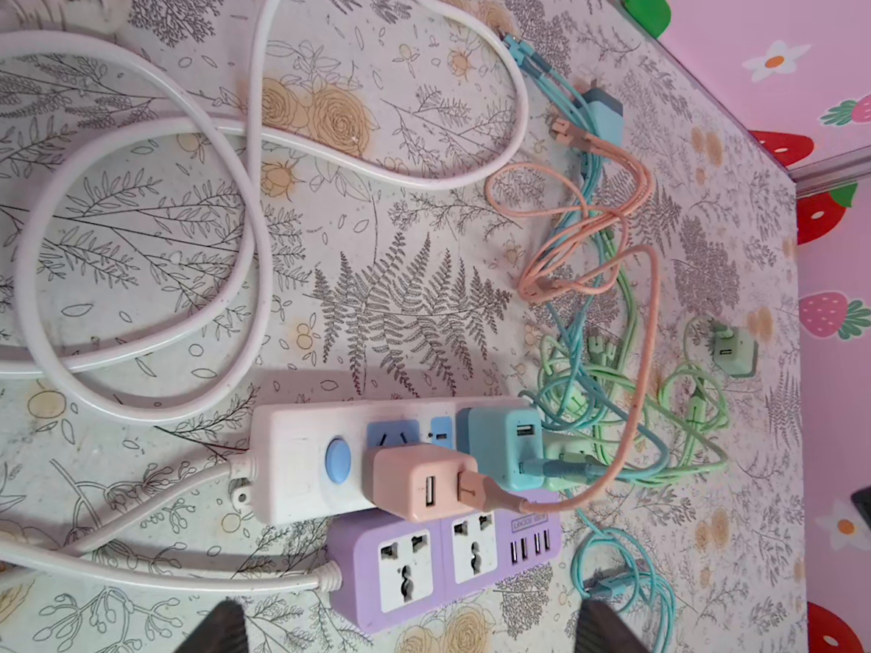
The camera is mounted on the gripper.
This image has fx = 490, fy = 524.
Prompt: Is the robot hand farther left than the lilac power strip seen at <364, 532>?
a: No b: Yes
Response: a

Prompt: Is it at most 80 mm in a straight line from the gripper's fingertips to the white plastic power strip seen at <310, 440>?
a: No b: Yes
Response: a

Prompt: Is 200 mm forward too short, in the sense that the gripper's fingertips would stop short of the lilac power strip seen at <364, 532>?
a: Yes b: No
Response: b

